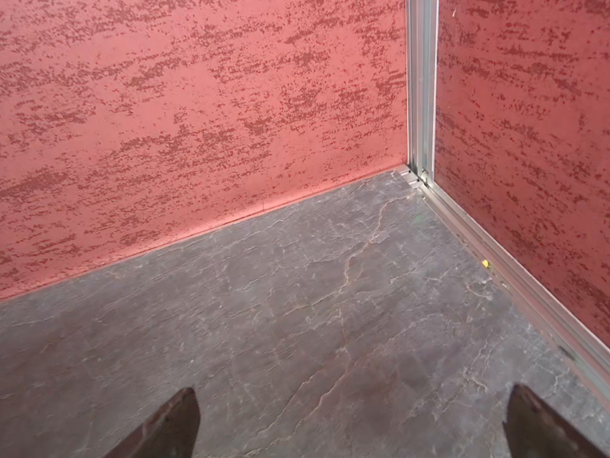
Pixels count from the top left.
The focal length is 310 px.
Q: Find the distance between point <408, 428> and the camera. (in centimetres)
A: 24.1 centimetres
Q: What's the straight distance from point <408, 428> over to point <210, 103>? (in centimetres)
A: 40.6 centimetres
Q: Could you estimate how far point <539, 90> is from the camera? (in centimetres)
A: 27.5 centimetres
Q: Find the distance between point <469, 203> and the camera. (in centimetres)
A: 45.0 centimetres
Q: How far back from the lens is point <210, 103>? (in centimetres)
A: 42.6 centimetres
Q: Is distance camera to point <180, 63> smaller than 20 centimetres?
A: no
